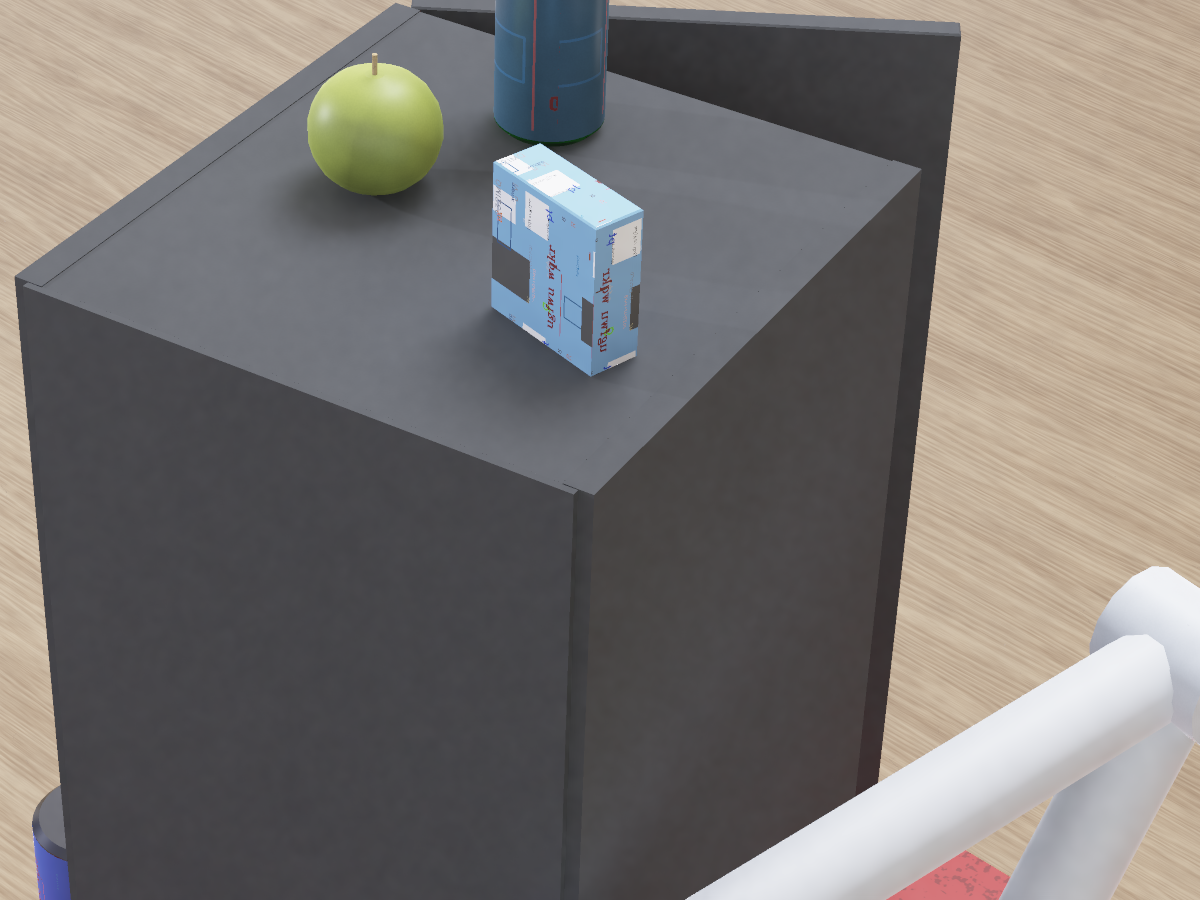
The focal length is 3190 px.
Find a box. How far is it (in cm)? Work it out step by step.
Location: (566, 258)
Edge pixels: (565, 358), (568, 162)
Size in pixels = √((568 - 565)² + (358 - 162)²) = 196 px
Actual size ≈ 8.4 cm
Distance = focal length · actual size / size in pixels = 3190 · 8.4 / 196 = 136.7 cm
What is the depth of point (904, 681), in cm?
301.1
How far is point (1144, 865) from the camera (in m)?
2.817
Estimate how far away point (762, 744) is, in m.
1.569
